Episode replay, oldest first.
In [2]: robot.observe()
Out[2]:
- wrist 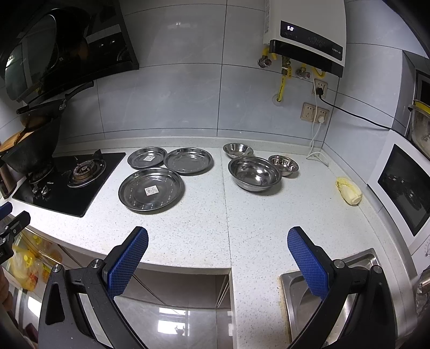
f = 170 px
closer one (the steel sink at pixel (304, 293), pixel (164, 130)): The steel sink at pixel (304, 293).
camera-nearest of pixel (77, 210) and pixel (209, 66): Pixel (77, 210).
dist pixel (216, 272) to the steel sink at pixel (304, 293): 204 mm.
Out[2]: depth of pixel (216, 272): 325 mm.
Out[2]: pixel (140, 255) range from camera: 93 mm.
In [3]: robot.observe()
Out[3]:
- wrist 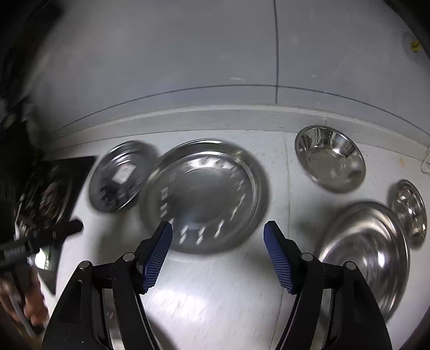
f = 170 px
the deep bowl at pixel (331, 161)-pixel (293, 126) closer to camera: The deep bowl at pixel (331, 161).
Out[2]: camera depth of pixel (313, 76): 537 mm.
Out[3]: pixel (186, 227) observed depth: 229 mm.
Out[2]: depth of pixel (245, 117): 691 mm.
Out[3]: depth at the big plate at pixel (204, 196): 251 mm.
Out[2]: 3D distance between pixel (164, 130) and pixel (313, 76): 746 mm.
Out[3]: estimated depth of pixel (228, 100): 289 mm.
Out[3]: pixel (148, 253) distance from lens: 78 mm.
